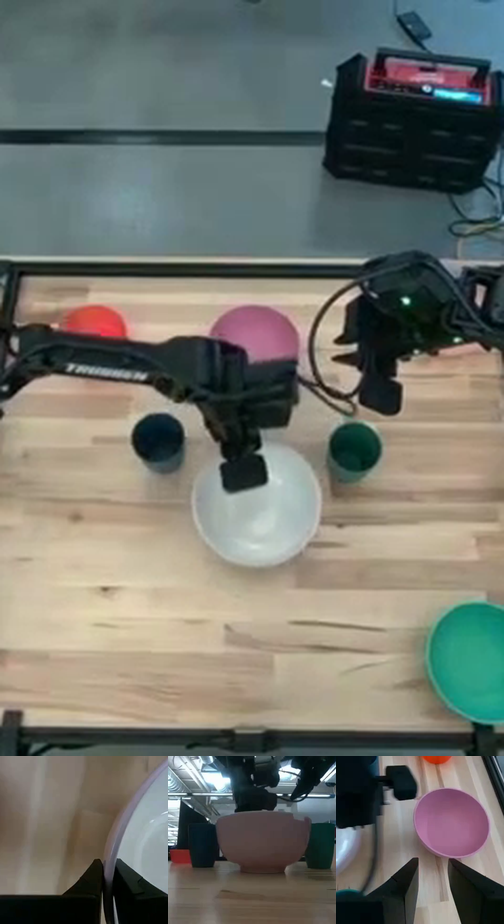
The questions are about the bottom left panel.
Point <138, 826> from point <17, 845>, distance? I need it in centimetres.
12.7

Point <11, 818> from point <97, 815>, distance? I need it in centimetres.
9.1

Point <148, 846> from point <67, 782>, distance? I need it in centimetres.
10.7

